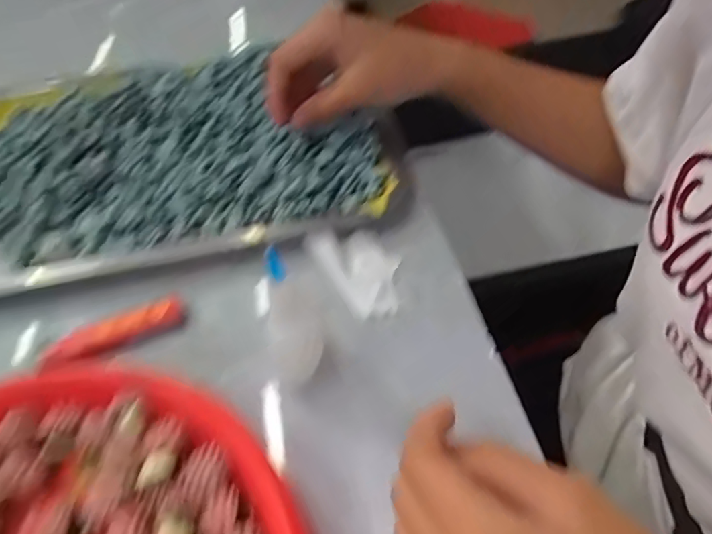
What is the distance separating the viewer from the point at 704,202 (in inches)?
9.30

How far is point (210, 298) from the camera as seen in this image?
31.9 centimetres

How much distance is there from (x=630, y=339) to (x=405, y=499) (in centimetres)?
19.7

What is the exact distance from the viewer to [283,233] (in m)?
0.328

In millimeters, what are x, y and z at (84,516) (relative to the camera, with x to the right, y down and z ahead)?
(-117, 108, 230)

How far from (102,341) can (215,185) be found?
0.436 feet

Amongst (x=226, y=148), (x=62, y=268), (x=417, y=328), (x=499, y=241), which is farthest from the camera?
(x=499, y=241)

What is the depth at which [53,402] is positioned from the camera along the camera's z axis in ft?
0.871

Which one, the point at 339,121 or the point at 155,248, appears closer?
the point at 155,248

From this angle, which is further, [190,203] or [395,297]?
[190,203]

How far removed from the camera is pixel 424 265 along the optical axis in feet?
1.070

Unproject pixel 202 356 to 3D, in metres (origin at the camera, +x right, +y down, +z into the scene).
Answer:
(-0.084, 0.049, 0.292)

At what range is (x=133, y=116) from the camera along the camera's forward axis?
0.430m

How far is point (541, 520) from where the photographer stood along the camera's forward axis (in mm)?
171

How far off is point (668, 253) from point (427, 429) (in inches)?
5.60

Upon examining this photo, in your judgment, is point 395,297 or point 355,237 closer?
point 395,297

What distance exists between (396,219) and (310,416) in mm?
147

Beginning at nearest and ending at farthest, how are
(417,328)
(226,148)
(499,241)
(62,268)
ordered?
(417,328), (62,268), (226,148), (499,241)

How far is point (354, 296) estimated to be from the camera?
0.308m

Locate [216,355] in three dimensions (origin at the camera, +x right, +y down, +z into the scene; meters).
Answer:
(-0.077, 0.049, 0.293)

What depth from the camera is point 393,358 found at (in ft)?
0.922

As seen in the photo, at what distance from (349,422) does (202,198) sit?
193 mm

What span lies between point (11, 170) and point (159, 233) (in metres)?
0.136
